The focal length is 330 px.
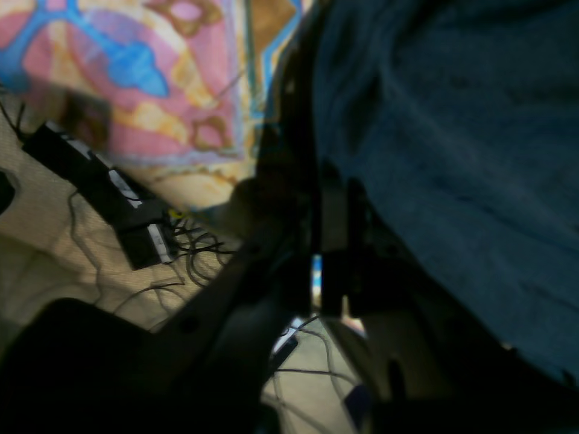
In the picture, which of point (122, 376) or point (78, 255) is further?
point (78, 255)

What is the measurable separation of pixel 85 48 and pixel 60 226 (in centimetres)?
86.4

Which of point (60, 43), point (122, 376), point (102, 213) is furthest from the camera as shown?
point (102, 213)

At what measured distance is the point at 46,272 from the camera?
830mm

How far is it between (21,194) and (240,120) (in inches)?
34.83

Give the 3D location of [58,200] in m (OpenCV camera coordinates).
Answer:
(-0.514, -0.037, 0.806)

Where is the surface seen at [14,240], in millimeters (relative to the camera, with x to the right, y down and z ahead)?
(-606, 54, 805)

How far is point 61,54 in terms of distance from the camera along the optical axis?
3.63 inches

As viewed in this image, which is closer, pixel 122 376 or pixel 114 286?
pixel 122 376

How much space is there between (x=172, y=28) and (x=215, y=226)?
0.058 meters

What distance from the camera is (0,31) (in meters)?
0.088

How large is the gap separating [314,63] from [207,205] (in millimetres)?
57

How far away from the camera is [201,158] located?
0.348 feet

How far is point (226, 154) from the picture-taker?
4.25 inches

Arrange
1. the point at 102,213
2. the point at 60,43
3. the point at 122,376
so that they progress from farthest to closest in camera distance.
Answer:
the point at 102,213, the point at 60,43, the point at 122,376

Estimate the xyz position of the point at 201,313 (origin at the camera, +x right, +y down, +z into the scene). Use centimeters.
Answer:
(-1.7, 1.9, 6.9)

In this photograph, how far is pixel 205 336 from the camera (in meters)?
0.063

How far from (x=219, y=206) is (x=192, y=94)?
0.113 ft

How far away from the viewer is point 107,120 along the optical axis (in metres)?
0.098

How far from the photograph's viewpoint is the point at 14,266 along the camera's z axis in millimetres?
814

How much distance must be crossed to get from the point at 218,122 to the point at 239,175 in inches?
0.68

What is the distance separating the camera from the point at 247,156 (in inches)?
4.32

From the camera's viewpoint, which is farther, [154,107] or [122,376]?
[154,107]
